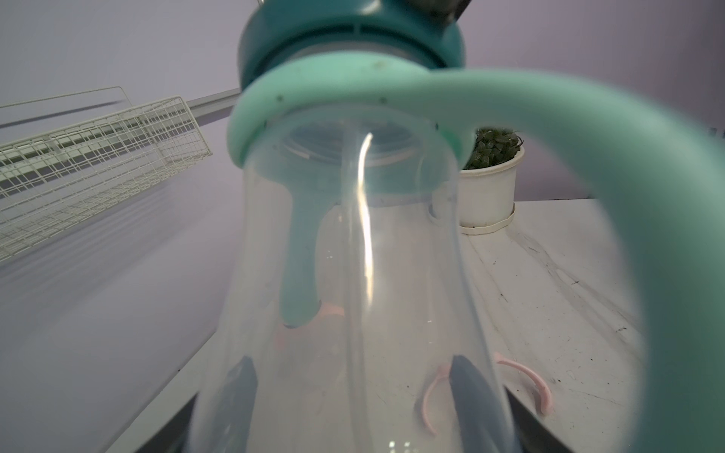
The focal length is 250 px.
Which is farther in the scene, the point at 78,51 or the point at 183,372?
the point at 183,372

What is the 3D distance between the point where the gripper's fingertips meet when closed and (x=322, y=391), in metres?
0.083

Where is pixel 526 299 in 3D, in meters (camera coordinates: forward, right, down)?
(0.402, 0.268, 0.112)

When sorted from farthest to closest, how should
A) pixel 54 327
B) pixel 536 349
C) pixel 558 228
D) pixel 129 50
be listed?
pixel 558 228, pixel 129 50, pixel 54 327, pixel 536 349

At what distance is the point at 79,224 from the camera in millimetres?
388

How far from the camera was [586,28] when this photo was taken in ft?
1.649

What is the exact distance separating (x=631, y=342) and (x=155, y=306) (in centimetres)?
73.3

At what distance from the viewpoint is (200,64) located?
523mm

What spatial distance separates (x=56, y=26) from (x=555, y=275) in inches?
32.49

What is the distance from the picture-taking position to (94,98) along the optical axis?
1.282 ft

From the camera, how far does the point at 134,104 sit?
1.419 ft

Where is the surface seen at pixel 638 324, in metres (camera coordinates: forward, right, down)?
(0.329, 0.364, 0.123)

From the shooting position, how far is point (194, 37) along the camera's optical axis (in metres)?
0.511

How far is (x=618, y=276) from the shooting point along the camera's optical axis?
1.273 feet

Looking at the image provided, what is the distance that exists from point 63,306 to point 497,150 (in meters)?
0.763

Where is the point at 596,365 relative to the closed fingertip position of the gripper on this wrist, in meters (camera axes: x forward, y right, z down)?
(0.211, 0.288, 0.109)

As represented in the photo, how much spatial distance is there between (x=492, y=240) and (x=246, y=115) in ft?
1.843

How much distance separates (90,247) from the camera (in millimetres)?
399

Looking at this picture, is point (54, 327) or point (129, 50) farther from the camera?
point (129, 50)

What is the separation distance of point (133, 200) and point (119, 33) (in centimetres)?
25.3

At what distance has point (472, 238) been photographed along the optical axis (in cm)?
55.2

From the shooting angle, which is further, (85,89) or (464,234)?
(464,234)

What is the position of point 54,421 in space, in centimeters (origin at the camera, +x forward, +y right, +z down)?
(36.8, -43.7, 27.0)

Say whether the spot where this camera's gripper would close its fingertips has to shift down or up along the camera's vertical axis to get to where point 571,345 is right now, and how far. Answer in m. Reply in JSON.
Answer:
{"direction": "down", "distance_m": 0.098}

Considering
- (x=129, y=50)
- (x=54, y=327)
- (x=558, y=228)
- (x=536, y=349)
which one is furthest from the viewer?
(x=558, y=228)

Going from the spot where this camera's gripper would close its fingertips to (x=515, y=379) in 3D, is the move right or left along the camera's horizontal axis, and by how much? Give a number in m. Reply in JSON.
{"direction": "right", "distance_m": 0.197}

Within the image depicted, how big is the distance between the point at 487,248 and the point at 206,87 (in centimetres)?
65.9
